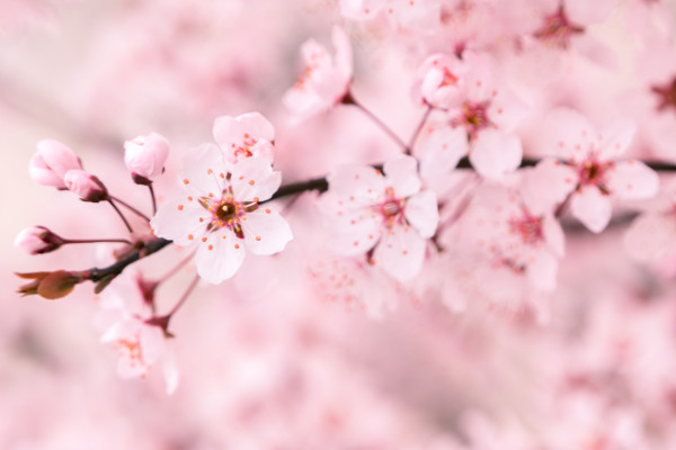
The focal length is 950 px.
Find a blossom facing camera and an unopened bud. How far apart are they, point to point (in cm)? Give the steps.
Blossom facing camera: at (223, 213), depth ≈ 15.7 cm
Unopened bud: at (50, 284), depth ≈ 14.7 cm
Offset across the image ≈ 2.8 cm
Depth offset = 15.7 − 14.7 = 1.0 cm
Distance = √(offset across the image² + depth offset²) = √(2.8² + 1.0²) = 3.0 cm
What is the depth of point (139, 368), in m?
0.177
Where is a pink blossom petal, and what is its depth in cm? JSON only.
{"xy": [357, 183], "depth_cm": 16.6}
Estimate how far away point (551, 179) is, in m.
0.173
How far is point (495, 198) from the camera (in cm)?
17.9
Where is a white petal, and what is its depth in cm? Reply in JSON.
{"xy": [180, 221], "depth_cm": 15.2}
